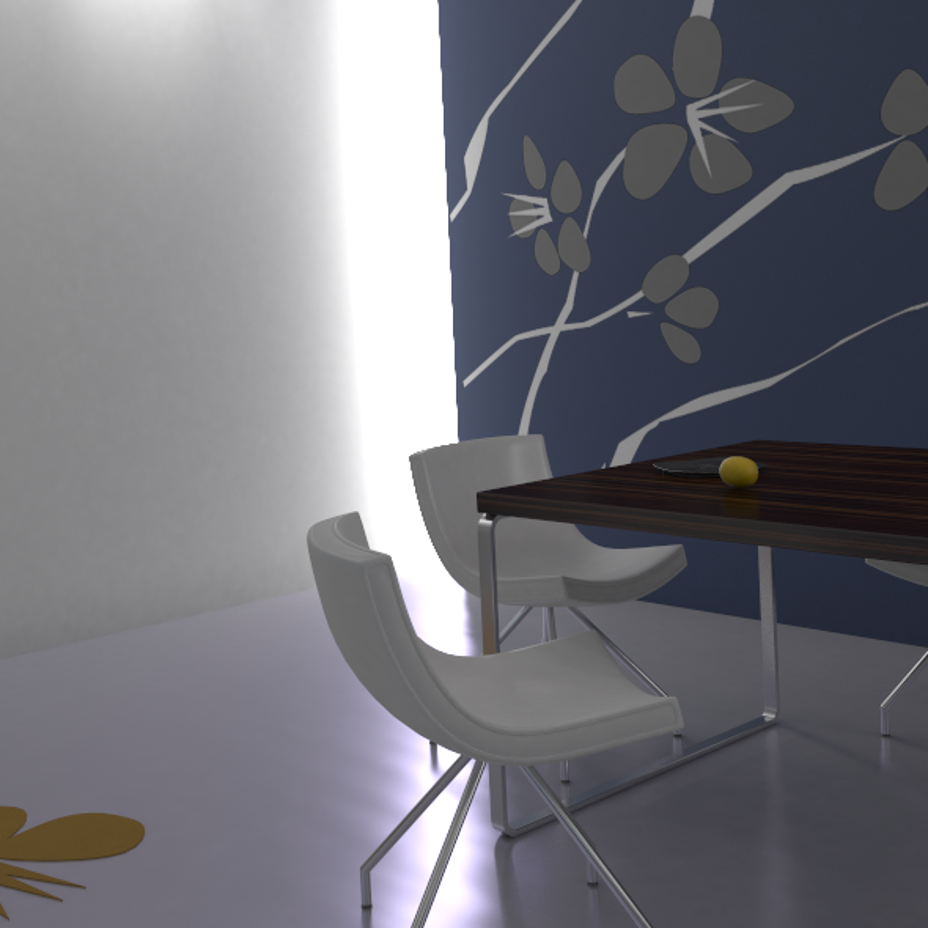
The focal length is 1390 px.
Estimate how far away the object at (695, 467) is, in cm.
328.6
